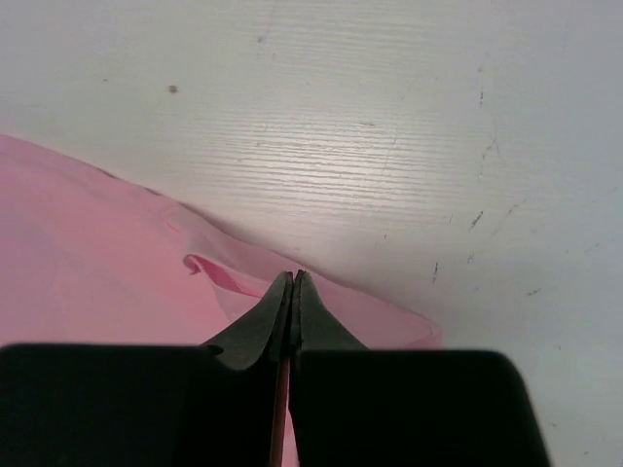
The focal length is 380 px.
Depth estimate for the point at <543, 193>, please. Measure in inches. Just the number.
9.6
Between the point at <267, 308> and the point at <542, 36>, what's closest to the camera?
point at <267, 308>
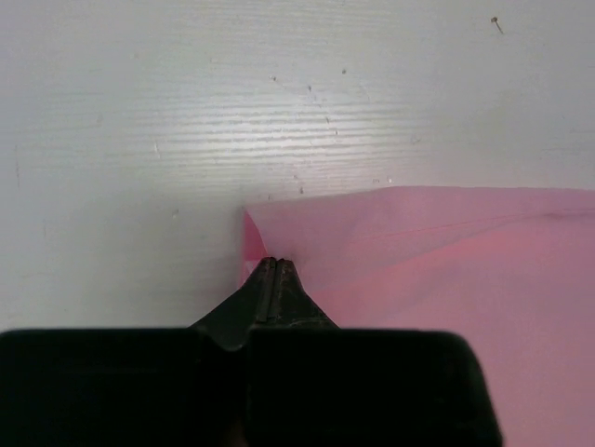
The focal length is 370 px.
Depth estimate for the point at <441, 31>, please. Measure in inches. Just the number.
7.6
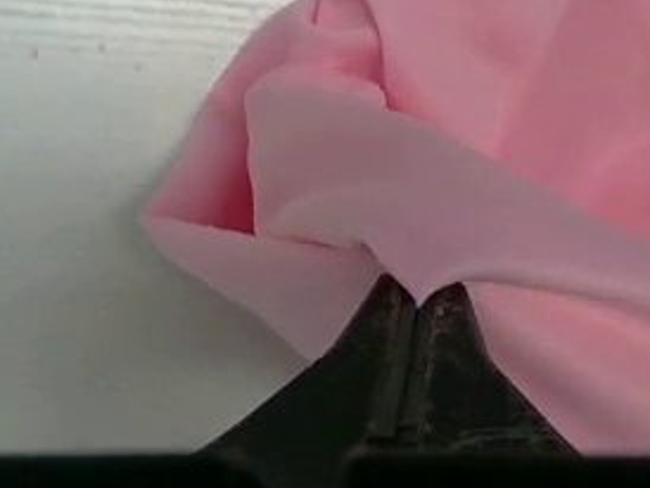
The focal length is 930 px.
Depth estimate for the point at <437, 406>, please. Measure in inches. Just the number.
3.6
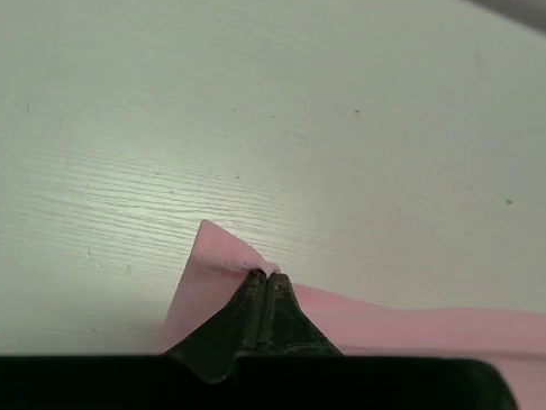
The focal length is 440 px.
Depth estimate for the point at <76, 257>, please. Measure in inches. Just the number.
13.5
